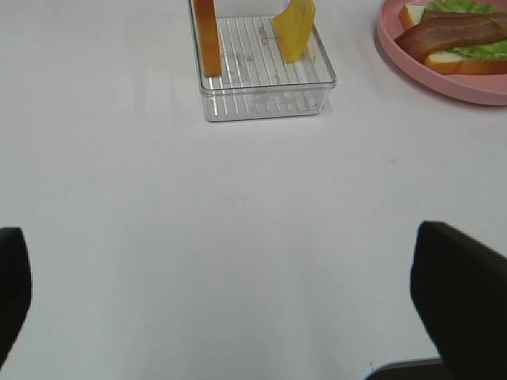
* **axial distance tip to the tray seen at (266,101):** 34.5 centimeters
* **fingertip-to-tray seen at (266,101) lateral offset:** Right by 5.0 centimeters
